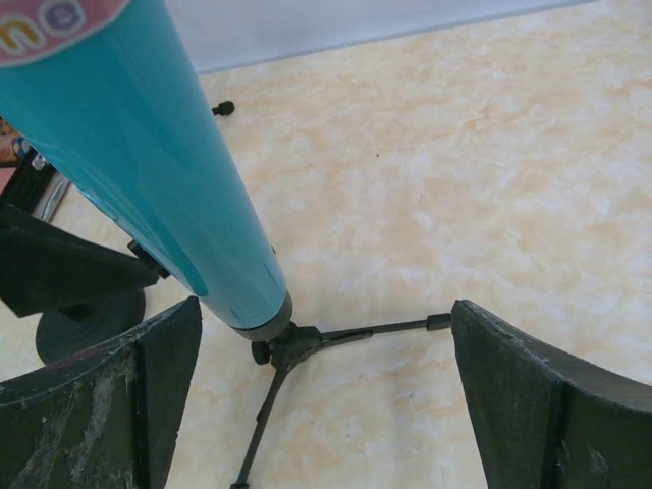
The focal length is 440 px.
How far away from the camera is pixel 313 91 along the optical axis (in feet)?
1.81

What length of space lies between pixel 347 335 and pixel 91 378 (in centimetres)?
28.7

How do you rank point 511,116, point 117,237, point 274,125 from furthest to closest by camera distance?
point 274,125, point 117,237, point 511,116

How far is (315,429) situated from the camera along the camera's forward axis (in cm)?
32.9

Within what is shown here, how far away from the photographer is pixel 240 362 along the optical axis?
375 mm

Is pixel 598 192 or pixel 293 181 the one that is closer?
pixel 598 192

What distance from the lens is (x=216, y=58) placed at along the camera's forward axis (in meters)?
0.66

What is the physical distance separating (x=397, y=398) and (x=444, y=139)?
0.874ft

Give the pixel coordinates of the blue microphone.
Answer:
(150, 173)

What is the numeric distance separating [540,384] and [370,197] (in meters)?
0.36

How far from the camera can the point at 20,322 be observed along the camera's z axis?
0.47 meters

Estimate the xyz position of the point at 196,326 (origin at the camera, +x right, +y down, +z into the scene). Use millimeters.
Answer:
(-42, 26, 142)

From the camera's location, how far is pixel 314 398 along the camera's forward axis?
13.46 inches

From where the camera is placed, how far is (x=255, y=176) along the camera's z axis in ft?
1.62

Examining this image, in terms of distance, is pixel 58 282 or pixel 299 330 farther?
pixel 299 330

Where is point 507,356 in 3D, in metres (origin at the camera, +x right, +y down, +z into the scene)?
(0.041, 0.025, 0.099)

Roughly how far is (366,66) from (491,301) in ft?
1.14

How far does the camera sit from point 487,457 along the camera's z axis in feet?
0.37
